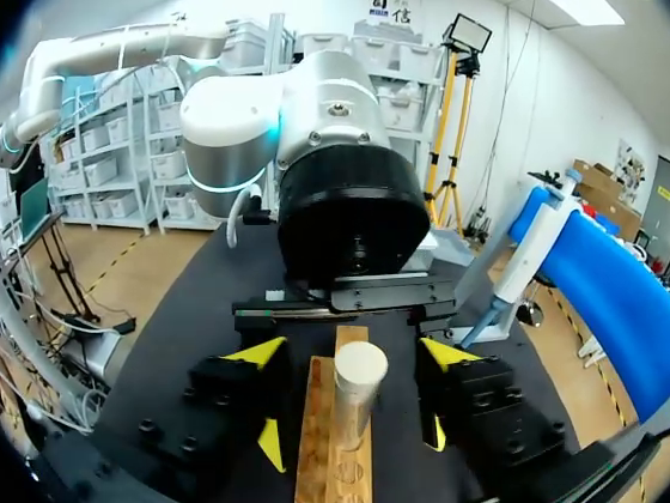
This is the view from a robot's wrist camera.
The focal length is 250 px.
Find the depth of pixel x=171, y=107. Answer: 1.495 m
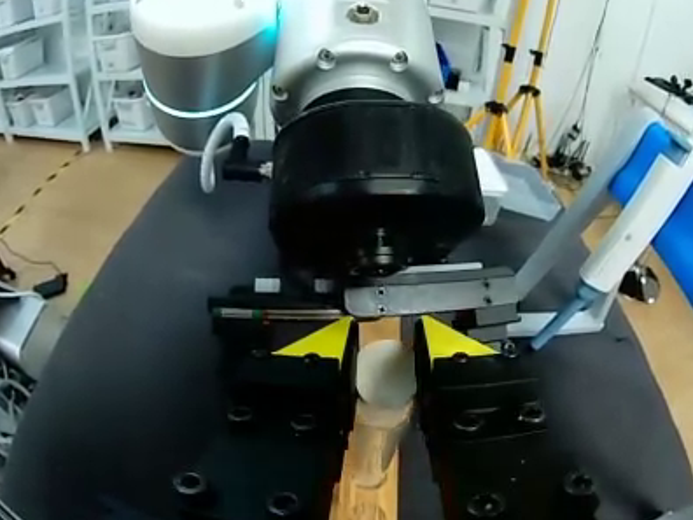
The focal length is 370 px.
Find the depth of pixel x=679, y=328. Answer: 1.217 m
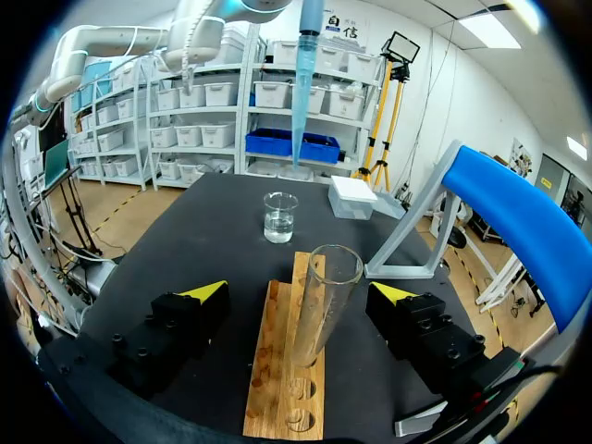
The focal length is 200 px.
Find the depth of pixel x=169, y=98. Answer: 1.414 m
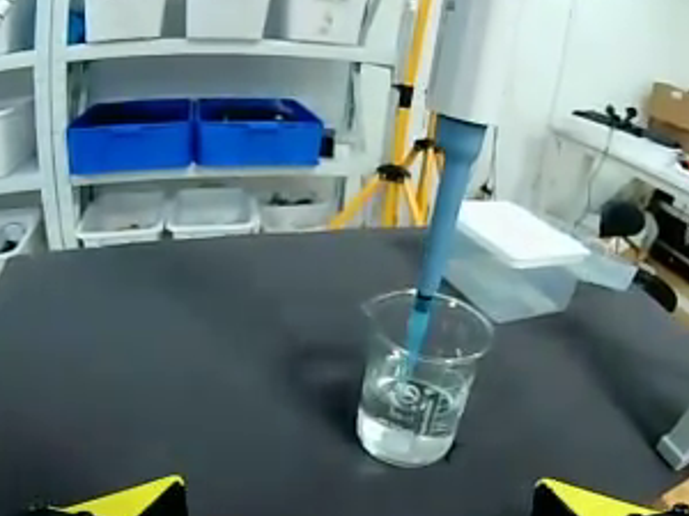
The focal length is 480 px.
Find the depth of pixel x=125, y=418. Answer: 0.258 m
